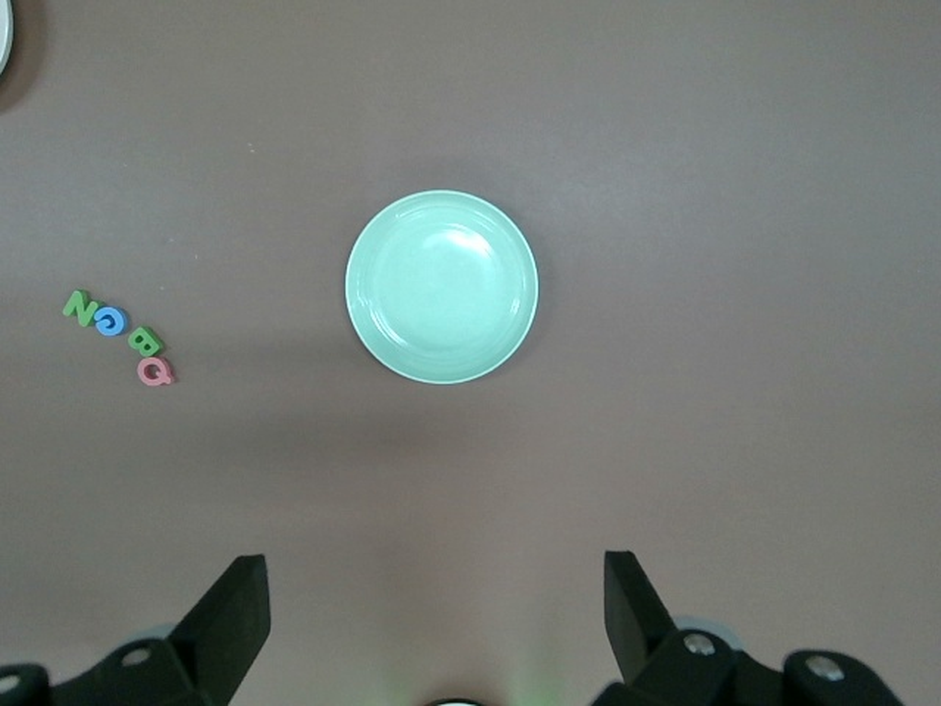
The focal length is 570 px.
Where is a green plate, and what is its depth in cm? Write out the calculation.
Location: (441, 286)
Edges: (398, 200), (485, 374)
Span in pixels = √((485 − 398)² + (374 − 200)²) = 195 px
Real span ≈ 19.9 cm
Depth = focal length × real span / span in pixels = 570 × 19.9 / 195 = 58.2 cm
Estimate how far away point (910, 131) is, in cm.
57.5
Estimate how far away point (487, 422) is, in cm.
63.4
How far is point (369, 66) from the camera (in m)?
0.572
